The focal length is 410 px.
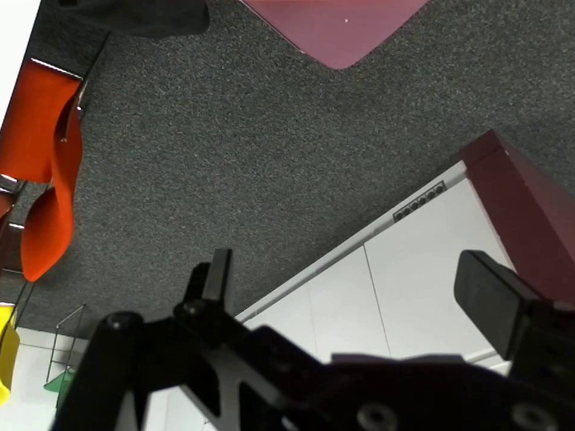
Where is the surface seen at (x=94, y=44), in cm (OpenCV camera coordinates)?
(-64.9, -57.5, 134.1)

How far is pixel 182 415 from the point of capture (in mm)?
3073

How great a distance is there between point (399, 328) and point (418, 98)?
977 mm

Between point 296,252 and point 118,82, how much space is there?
54.76 inches

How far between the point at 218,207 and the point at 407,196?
0.96 metres

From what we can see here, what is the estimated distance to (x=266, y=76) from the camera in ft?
4.93

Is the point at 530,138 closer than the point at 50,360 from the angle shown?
Yes

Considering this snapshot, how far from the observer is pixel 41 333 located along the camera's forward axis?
2.94 meters

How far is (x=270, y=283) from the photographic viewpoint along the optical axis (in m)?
2.72

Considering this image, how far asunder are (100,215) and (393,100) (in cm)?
149.5

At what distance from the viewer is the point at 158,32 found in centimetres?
56.7

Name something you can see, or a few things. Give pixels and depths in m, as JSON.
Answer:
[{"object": "pink seat", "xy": [340, 30], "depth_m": 0.912}]

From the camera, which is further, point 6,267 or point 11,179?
point 6,267

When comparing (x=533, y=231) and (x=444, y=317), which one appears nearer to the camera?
(x=533, y=231)

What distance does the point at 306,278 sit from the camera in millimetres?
2523

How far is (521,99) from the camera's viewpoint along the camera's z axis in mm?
1705

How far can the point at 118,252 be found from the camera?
2.30 meters

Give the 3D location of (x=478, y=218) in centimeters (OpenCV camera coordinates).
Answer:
(78.1, 1.1, 173.2)
